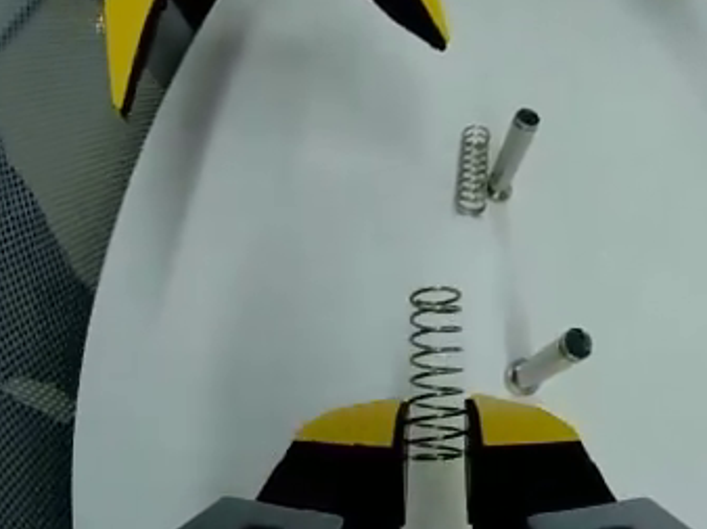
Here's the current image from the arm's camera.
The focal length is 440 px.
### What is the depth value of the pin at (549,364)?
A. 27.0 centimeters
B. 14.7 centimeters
B.

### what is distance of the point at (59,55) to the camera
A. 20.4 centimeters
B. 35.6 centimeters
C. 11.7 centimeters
A.

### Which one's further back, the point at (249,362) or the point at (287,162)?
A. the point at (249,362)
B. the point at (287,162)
B.

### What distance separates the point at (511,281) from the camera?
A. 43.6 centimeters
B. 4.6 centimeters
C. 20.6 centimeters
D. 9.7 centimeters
C.

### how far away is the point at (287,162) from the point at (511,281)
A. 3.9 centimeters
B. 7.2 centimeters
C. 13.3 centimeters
C.

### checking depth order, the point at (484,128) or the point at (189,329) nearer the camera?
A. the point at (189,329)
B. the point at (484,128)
A.

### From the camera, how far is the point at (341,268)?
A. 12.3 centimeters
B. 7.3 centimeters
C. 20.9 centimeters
C.

